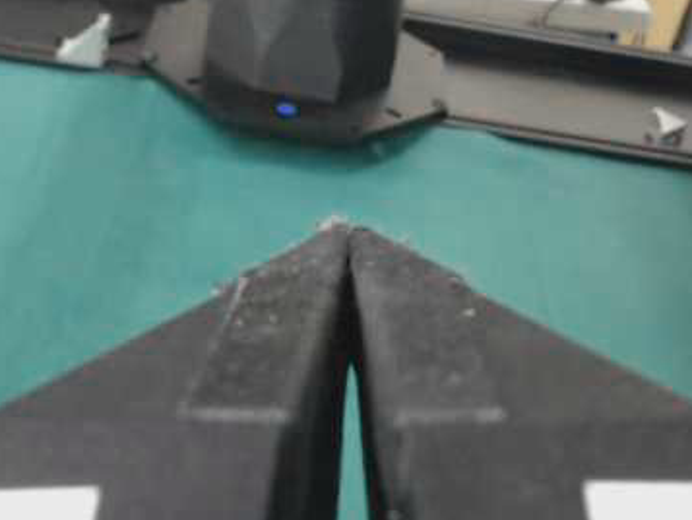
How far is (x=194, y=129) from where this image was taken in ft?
2.48

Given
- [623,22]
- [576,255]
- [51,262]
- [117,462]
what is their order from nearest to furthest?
[117,462] → [51,262] → [576,255] → [623,22]

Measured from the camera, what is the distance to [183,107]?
2.544 ft

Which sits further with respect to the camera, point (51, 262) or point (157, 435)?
point (51, 262)

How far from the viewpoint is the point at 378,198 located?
0.73 meters

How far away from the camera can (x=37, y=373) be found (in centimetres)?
55.4

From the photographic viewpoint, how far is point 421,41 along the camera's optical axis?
2.886 feet

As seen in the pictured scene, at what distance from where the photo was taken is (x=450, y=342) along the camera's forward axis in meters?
0.10

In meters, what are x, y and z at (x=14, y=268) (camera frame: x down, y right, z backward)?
(0.004, -0.161, -0.612)

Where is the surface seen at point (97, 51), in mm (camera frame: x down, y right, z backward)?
(-132, -157, -795)

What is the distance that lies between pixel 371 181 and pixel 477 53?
8.96 inches

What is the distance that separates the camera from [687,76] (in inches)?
37.12

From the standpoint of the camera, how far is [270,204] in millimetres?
701

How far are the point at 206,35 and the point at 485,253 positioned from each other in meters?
0.23

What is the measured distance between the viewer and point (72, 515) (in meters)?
0.07

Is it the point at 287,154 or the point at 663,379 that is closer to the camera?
the point at 663,379

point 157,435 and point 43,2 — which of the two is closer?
point 157,435

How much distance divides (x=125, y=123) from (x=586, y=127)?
1.042 feet

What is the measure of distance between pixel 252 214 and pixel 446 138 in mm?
172

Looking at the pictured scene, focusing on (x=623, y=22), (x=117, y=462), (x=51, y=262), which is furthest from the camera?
(x=623, y=22)

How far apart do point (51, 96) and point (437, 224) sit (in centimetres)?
24.5

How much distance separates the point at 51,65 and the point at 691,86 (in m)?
0.47

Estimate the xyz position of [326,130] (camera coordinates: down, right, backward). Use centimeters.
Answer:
(-7.7, -1.1, -74.6)
